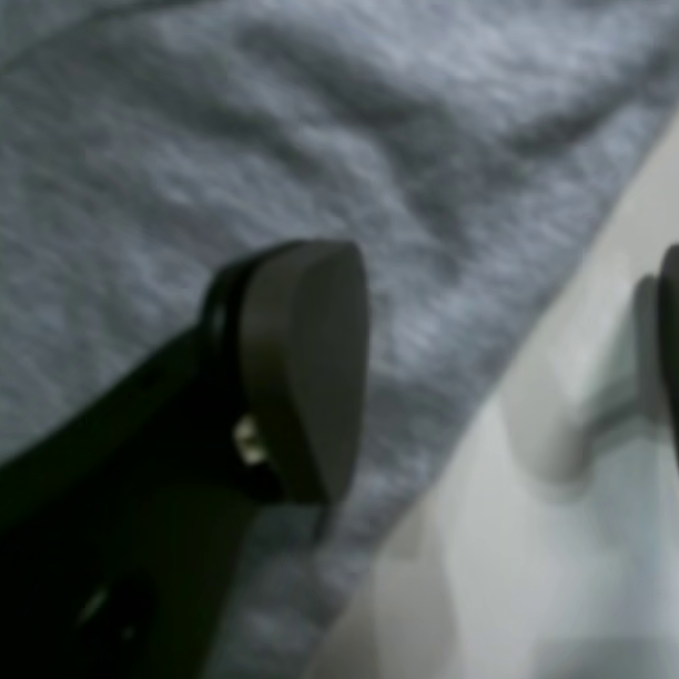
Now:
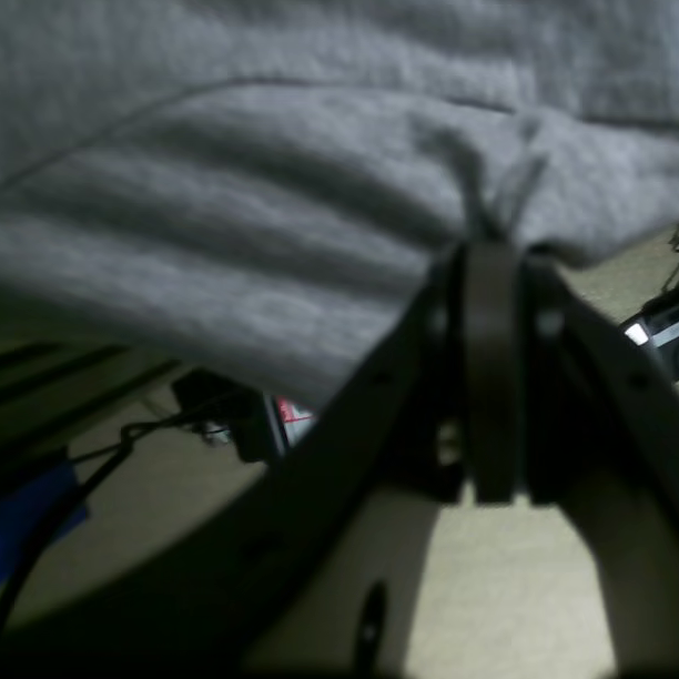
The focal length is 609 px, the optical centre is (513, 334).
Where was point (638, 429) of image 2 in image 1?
on the gripper
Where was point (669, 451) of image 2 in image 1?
on the gripper
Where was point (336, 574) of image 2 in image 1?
on the gripper
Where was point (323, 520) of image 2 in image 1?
on the gripper
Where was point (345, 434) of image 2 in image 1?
on the gripper
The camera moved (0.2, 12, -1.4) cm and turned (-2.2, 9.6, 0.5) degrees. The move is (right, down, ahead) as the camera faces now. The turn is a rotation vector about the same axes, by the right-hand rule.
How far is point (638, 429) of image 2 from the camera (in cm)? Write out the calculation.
Match in image 1: it moves with the camera, so can't triangulate
Depth by eye: about 7.3 cm
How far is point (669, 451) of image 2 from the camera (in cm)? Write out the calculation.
Match in image 1: it moves with the camera, so can't triangulate
Depth by eye: about 7.0 cm
